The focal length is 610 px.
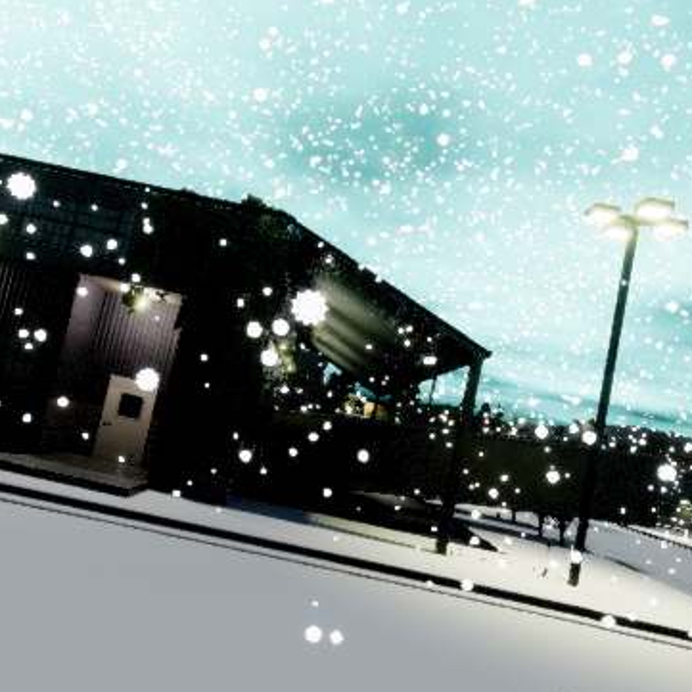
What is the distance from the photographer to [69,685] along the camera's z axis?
5320mm

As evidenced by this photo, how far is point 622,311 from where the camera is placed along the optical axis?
16.8 metres

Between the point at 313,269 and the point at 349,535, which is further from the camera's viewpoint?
the point at 313,269

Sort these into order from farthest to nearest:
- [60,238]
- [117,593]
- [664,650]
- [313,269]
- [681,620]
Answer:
[313,269] → [60,238] → [681,620] → [664,650] → [117,593]

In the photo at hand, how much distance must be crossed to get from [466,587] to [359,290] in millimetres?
10027

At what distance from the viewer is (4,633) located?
6.01 metres

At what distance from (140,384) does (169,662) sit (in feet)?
13.3

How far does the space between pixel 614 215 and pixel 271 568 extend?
12.7 meters

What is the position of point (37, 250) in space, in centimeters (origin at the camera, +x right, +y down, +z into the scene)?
(-840, -258, 1612)

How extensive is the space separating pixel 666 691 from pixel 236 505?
10313 millimetres

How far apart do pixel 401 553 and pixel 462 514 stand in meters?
14.8

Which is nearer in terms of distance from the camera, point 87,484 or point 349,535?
point 87,484

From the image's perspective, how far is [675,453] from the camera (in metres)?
77.5

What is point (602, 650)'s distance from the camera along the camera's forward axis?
11058mm

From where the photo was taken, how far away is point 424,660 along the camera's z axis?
27.3ft

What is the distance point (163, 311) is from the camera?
18135mm

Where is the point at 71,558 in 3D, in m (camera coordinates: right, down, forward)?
(-4.23, 3.28, 9.04)

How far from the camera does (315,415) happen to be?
24130 mm

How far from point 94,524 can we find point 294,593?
4.35 m

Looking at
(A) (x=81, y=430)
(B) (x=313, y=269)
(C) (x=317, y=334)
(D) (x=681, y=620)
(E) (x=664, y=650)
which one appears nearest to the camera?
(E) (x=664, y=650)

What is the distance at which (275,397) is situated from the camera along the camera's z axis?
29.0 m

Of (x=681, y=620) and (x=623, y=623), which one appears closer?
(x=623, y=623)

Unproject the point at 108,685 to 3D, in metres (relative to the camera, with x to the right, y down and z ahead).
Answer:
(-2.24, 3.18, 5.49)
